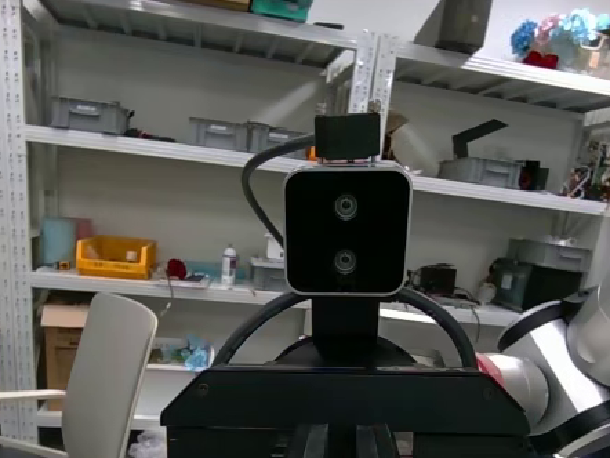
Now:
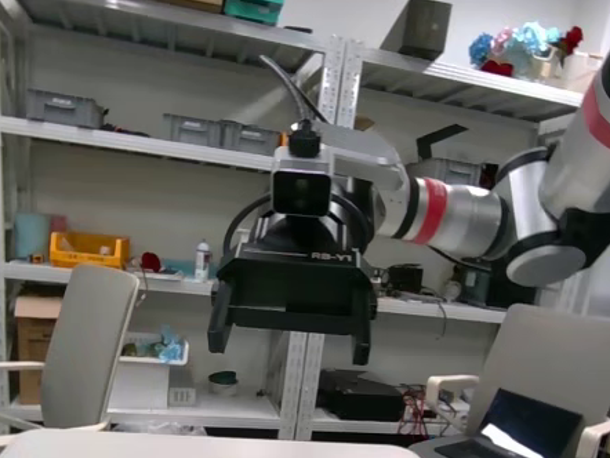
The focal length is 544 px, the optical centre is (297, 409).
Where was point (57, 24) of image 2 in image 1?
[82, 24]
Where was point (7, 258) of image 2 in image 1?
[34, 266]
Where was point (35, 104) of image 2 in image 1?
[59, 111]
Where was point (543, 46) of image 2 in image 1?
[592, 35]
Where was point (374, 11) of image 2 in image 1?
[410, 0]
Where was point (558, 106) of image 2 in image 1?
[606, 98]
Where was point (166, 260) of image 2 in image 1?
[192, 262]
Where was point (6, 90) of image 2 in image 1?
[31, 95]
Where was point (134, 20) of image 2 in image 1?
[159, 19]
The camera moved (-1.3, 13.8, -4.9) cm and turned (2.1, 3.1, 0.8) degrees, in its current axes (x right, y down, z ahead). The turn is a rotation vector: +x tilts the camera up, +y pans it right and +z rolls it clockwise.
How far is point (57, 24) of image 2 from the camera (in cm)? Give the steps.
Same point in image 1: (82, 24)
Lens distortion: too large to triangulate
Depth by eye ≈ 233.3 cm
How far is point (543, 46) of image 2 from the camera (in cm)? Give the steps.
Same point in image 1: (592, 35)
Lens distortion: too large to triangulate
Depth by eye ≈ 252.7 cm
